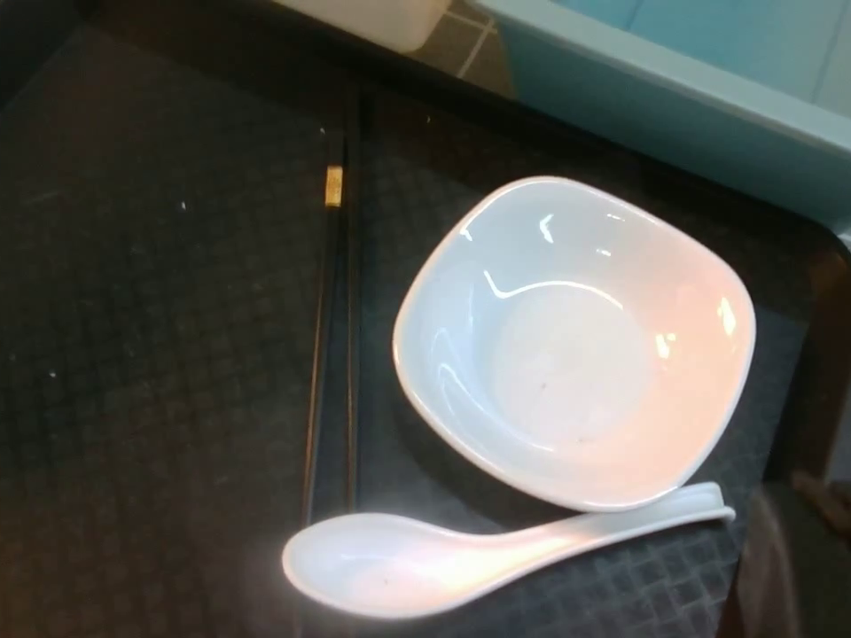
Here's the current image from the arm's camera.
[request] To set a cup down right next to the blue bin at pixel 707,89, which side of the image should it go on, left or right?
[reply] Right
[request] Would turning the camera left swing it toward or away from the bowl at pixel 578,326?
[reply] Away from
